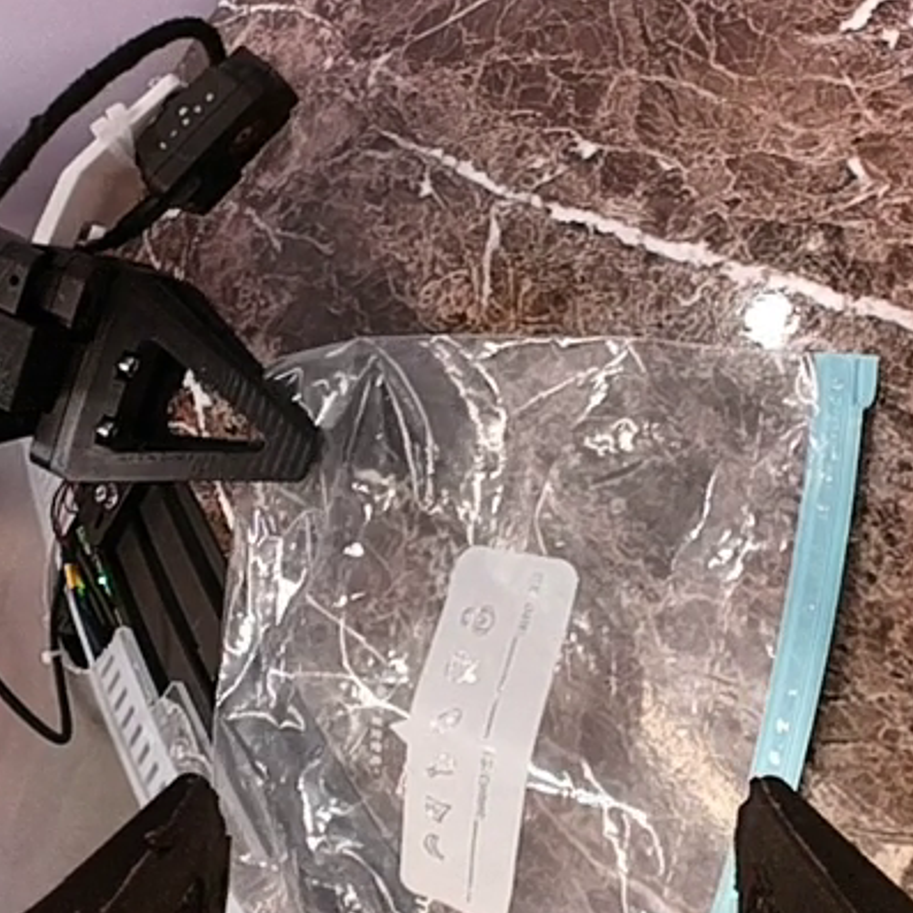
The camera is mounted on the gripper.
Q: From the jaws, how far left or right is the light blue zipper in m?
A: Just about 0.094 m right.
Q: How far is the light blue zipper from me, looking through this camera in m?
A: The camera is 0.189 m from the light blue zipper.
